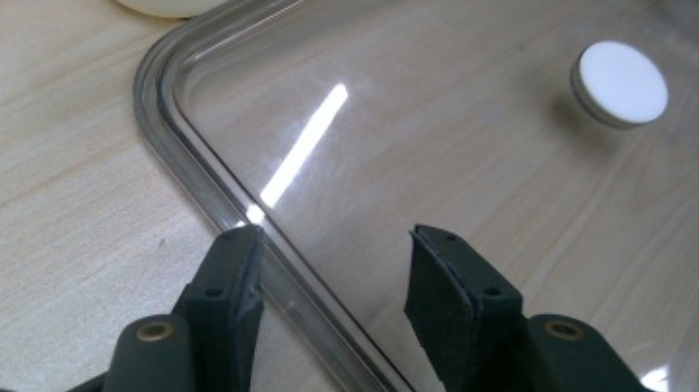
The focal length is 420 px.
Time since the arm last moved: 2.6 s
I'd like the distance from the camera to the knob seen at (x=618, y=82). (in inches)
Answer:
6.4
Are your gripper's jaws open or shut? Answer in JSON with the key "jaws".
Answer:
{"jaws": "open"}
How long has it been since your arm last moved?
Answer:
2.6 s
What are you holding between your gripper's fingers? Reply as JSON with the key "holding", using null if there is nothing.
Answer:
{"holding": null}
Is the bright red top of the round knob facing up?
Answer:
The knob's top is white, not red.
